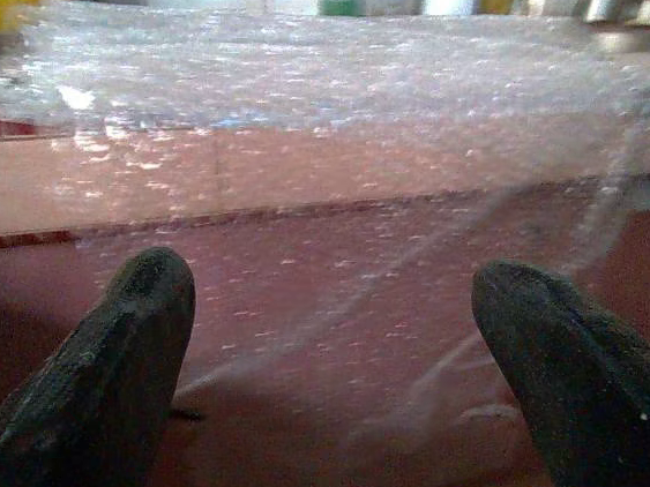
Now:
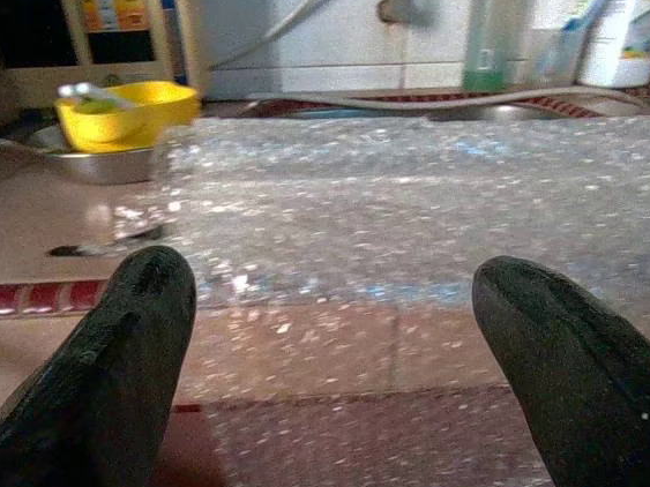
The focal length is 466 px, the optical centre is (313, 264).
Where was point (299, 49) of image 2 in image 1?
out of view
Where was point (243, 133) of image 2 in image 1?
[90, 14]
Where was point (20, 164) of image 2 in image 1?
out of view
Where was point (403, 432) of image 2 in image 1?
[247, 251]
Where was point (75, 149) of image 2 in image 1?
out of view
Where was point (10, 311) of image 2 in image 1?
out of view
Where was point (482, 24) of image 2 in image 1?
out of view
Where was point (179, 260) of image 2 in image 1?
on the gripper
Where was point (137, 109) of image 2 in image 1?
out of view
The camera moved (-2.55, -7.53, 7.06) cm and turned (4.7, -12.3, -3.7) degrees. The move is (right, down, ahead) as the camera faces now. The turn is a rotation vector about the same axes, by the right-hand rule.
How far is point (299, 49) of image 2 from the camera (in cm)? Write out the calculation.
In image 1: out of view, so can't triangulate
Depth by eye ≈ 69.7 cm
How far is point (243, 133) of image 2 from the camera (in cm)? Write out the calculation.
In image 1: (90, 14)
Lens distortion: small
Without the rotation = (90, 14) rotated by (-4.7, 12.3, 3.7) degrees = (222, 67)
Disparity in y = 67 − 133 = -66 px
Pixels from centre = 67 − 264 = -197 px
Depth = (focal length × move down − pixels from centre × move ahead) / disparity = (466 × (-7.53) − (-197) × 7.06) / (-66) = (-3508.98 − (-1390.82)) / (-66) = -2118.16 / (-66) = 32.1 cm
